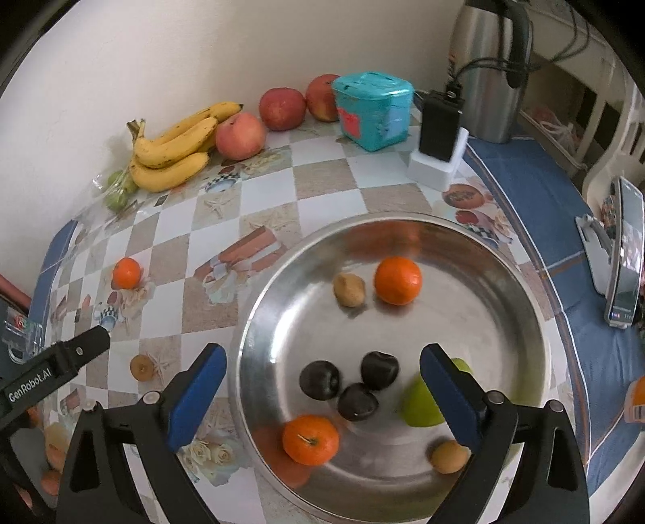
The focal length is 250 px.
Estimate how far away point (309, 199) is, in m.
0.253
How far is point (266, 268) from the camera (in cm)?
22.5
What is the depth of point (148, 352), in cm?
20.7
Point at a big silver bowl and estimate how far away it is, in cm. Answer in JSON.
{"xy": [475, 306], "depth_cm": 17.4}
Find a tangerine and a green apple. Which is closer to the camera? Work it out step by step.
Tangerine: pixel (397, 277), depth ≈ 16.8 cm
Green apple: pixel (419, 410), depth ≈ 13.0 cm
Comparison: 13.0 < 16.8
Closer: green apple
